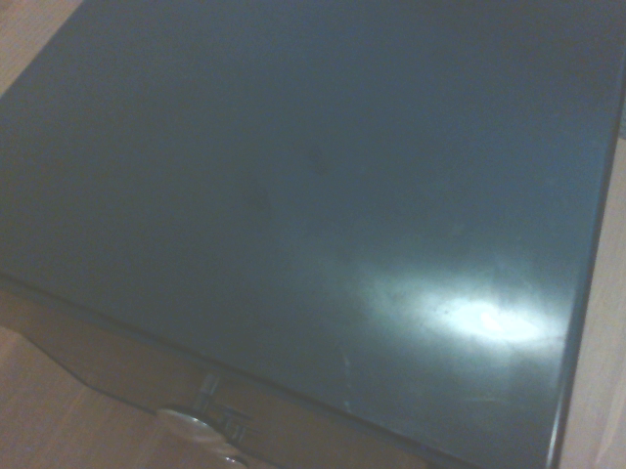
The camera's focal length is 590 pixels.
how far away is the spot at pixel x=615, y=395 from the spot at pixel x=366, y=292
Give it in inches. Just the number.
8.7
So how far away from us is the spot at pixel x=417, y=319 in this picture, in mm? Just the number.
127
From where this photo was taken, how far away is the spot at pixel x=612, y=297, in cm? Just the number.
31.4
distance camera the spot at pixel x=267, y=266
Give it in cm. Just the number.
13.3
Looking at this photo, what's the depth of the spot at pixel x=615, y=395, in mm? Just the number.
291
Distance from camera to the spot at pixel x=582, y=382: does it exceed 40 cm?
nope
